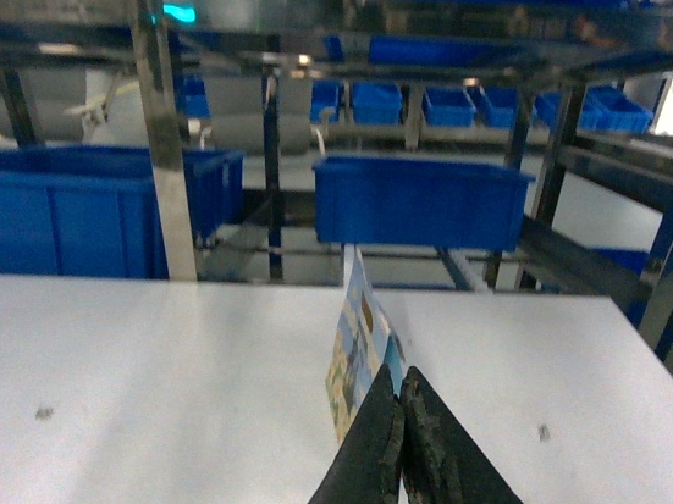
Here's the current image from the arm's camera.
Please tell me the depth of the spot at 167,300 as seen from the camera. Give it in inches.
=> 24.3
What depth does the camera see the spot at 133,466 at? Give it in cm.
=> 40.3
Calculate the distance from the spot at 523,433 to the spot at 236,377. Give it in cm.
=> 28.4
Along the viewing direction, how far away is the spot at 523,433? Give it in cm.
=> 44.1
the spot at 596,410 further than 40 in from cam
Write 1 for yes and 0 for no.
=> 0
